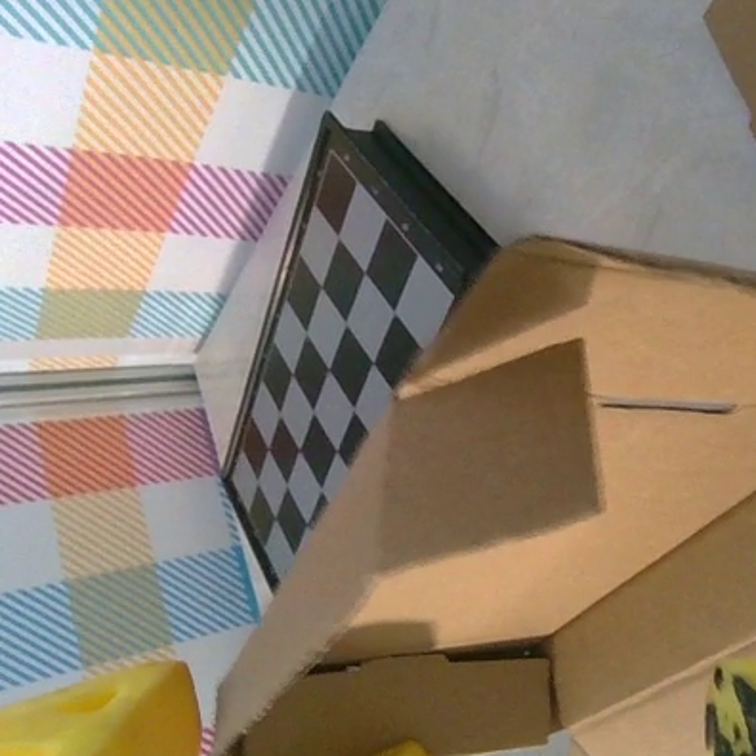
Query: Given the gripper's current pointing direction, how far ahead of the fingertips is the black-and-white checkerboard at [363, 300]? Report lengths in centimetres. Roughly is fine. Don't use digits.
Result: thirty-nine centimetres
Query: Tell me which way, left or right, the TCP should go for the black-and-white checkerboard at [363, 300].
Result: left
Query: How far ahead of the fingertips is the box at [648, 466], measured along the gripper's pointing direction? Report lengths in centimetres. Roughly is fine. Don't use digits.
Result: eleven centimetres
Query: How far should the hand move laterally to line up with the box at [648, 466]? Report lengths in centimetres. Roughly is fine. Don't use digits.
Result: right: five centimetres
